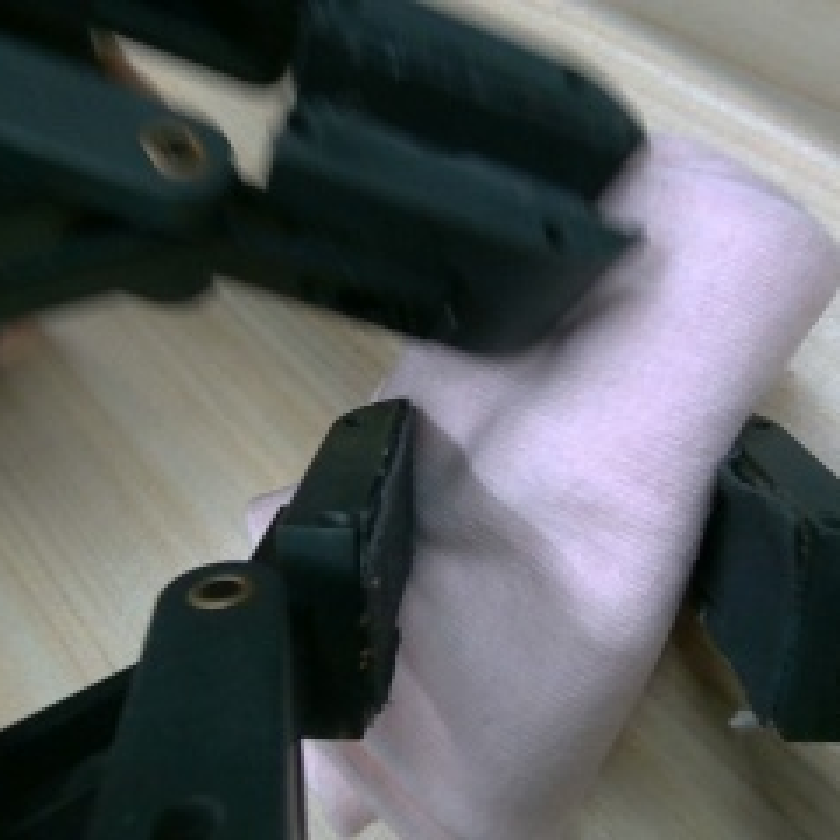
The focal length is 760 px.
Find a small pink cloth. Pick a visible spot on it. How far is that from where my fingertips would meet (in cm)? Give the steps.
Where the fingertips would meet: at (545, 463), depth ~ 11.2 cm
Small pink cloth: at (575, 428), depth ~ 7.7 cm
Ahead = object depth - fingertip depth = 7.7 - 11.2 = -3.5 cm
Right of the fingertips ~ 0.0 cm
Down from the fingertips ~ -0.6 cm
Distance = sqrt(ahead**2 + right**2 + down**2) = sqrt((-3.5)**2 + 0.0**2 + (-0.6)**2) = 3.6 cm
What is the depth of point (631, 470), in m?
0.074
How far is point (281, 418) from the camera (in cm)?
13.6
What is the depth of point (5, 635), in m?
0.138
